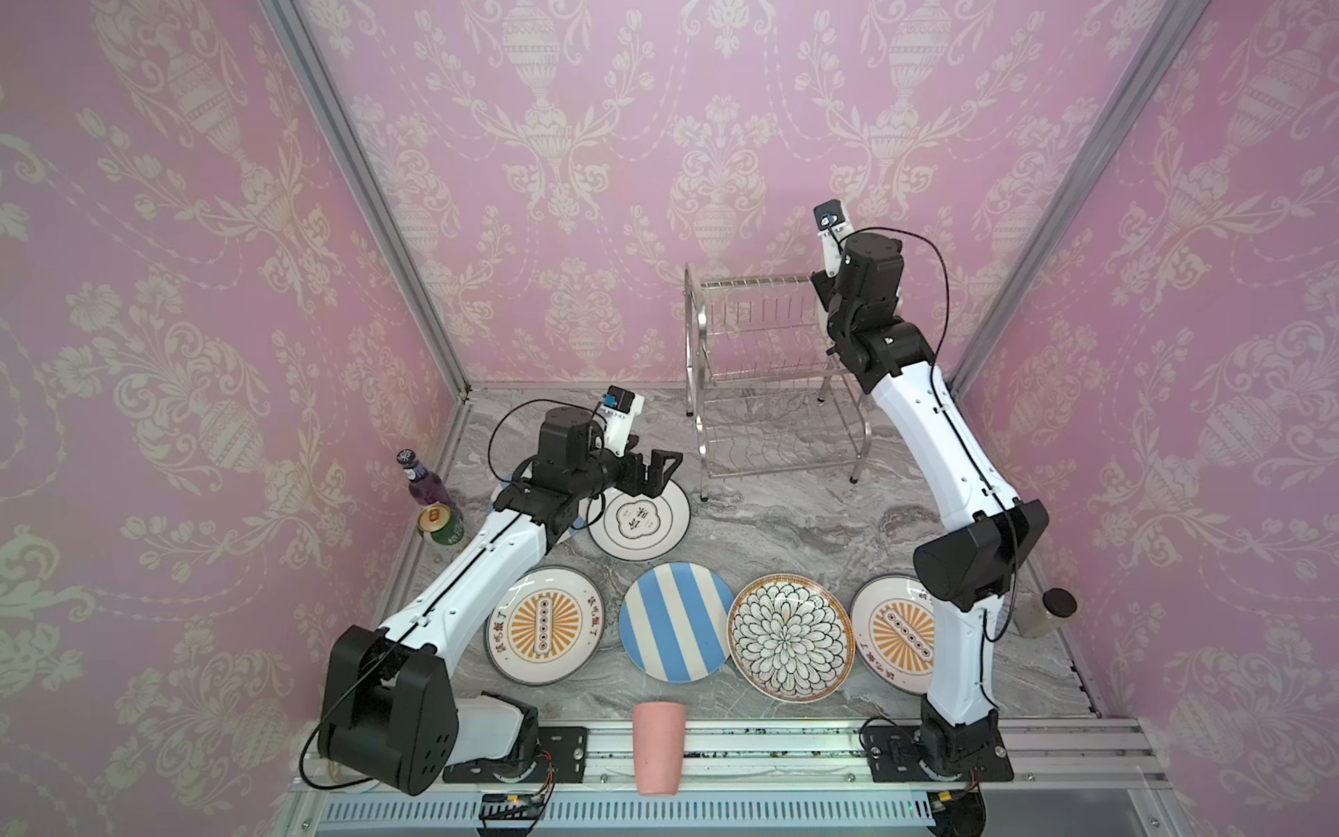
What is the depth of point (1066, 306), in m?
0.93
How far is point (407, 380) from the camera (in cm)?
105.5
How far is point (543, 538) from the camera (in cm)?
58.2
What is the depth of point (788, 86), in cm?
78.9
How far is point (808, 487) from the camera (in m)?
1.06
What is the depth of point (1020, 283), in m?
1.01
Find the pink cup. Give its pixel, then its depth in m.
(660, 730), 0.723 m
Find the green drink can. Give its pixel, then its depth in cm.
(444, 525), 88.1 cm
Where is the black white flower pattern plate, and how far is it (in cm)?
(791, 637), 86.0 cm
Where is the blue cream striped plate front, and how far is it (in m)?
(676, 622), 0.881 m
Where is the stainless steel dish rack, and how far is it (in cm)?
(757, 401), 120.8 cm
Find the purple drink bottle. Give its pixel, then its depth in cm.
(425, 487), 89.5 cm
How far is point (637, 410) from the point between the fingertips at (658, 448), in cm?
10.8
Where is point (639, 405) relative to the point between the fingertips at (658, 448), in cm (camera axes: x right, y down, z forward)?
-2.3, -6.2, -8.6
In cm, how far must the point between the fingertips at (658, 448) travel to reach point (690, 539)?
24.6
